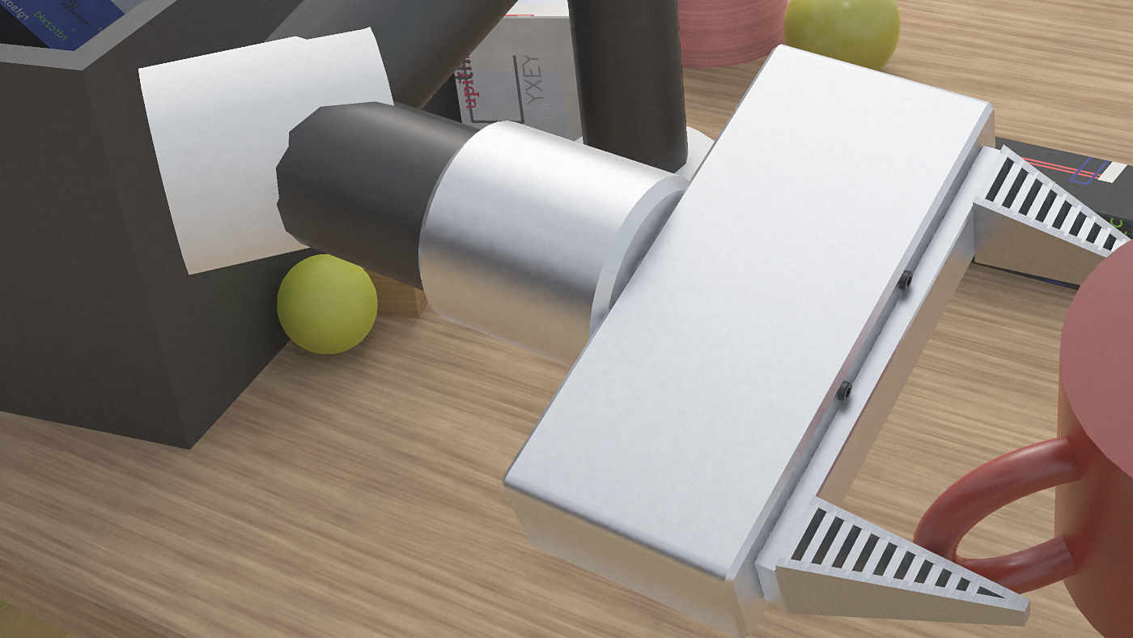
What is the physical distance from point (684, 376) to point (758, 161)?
6.6cm

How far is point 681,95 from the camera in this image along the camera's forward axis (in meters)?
0.77

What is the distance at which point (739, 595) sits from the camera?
1.288ft

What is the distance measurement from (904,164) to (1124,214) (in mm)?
305

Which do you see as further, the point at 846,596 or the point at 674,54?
the point at 674,54

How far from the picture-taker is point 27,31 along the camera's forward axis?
3.289ft

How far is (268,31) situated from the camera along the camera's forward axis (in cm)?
71.6

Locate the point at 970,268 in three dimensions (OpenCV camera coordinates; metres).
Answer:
(0.175, -0.022, 0.757)

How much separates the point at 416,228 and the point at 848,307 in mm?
118

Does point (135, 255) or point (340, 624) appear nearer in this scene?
point (340, 624)

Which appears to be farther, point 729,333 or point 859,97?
point 859,97

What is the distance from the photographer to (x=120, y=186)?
64.1cm

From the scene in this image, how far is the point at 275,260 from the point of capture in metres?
0.75

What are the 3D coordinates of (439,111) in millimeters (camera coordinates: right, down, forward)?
(-63, -103, 864)

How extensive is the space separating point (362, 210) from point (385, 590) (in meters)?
0.20

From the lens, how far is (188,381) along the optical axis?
0.70 meters

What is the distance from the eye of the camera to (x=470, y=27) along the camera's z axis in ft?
1.71
